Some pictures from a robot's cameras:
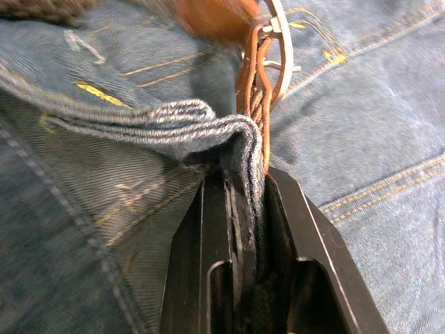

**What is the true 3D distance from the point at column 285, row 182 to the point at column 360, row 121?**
101 mm

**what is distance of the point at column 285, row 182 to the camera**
74 mm

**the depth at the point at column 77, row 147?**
96 mm

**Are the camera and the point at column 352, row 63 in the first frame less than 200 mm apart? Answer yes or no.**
Yes

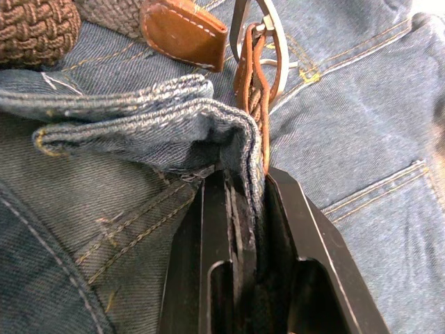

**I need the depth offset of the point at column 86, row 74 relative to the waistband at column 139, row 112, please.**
50 mm

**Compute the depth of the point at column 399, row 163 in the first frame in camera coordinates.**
150 mm

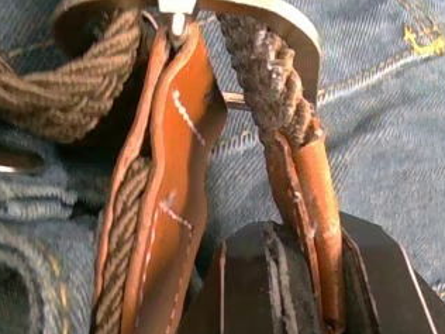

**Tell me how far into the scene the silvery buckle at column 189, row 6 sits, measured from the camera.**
81 mm

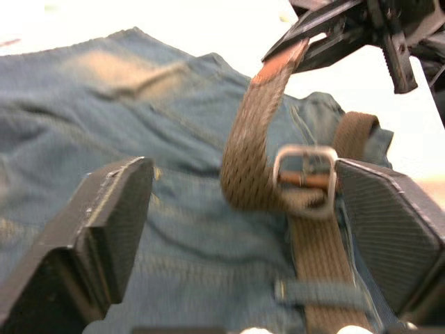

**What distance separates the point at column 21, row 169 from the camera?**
224 mm

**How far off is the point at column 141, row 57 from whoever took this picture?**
448 mm

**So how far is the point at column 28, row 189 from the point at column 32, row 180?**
9 mm

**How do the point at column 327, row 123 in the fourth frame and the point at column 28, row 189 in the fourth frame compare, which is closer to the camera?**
The point at column 28, row 189 in the fourth frame

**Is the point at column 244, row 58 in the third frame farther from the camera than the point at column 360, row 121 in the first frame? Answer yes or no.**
No

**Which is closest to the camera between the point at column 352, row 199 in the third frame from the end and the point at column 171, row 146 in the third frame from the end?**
The point at column 171, row 146 in the third frame from the end

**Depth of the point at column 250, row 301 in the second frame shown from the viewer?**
62 mm

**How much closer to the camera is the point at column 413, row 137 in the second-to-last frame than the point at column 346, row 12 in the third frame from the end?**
35 mm

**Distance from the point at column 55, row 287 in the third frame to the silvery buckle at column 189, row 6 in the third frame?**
43 mm

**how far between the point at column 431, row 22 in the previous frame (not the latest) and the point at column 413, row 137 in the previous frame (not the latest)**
49 mm

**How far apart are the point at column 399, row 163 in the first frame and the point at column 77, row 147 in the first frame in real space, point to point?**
159 mm

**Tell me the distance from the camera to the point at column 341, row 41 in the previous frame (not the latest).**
170 mm

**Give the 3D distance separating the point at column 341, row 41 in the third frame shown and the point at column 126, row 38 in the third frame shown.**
100 mm

